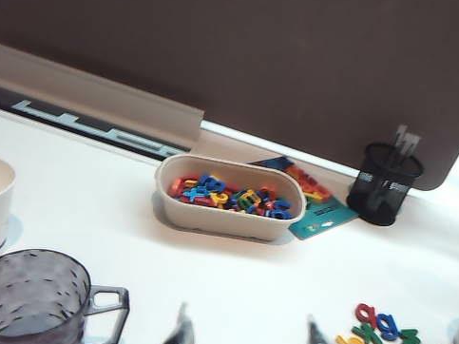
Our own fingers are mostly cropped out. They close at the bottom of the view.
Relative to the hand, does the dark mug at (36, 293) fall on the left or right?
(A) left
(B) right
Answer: A
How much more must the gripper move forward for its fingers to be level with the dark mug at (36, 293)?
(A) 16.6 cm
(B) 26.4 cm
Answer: A
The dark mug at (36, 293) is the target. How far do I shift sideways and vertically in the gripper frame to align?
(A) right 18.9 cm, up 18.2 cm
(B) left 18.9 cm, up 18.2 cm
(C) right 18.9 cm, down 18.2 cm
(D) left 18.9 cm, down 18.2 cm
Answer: D
